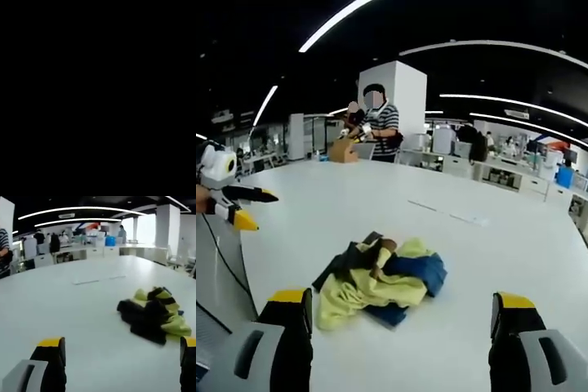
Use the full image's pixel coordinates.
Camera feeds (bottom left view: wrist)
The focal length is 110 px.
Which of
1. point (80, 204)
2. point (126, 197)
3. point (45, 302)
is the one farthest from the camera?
point (80, 204)

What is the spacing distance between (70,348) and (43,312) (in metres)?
0.187

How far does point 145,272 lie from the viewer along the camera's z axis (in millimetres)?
668

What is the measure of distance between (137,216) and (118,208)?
1317 mm

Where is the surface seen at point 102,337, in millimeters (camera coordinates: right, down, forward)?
(8, 105, 260)

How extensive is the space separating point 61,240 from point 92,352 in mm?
6083

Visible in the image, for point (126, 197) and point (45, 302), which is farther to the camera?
point (126, 197)

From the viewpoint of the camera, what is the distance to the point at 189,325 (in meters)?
0.234

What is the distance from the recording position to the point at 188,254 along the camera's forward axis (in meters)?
1.830

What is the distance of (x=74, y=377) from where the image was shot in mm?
169

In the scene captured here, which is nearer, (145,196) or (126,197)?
(145,196)

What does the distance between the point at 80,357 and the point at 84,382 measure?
0.061 metres

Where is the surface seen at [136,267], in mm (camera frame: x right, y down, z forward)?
(278, -195, 770)

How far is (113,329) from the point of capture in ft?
0.910

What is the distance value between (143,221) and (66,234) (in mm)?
4193

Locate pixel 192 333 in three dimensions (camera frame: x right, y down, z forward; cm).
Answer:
(24.7, 11.3, 20.8)

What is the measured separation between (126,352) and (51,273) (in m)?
0.762

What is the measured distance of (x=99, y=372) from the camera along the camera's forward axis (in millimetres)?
177

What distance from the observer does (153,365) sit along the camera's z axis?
170mm

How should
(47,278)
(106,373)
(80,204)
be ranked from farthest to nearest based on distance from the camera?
1. (80,204)
2. (47,278)
3. (106,373)

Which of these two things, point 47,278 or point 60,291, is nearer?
point 60,291

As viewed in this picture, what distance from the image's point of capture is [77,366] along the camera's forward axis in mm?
191

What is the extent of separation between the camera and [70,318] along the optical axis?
13.02 inches
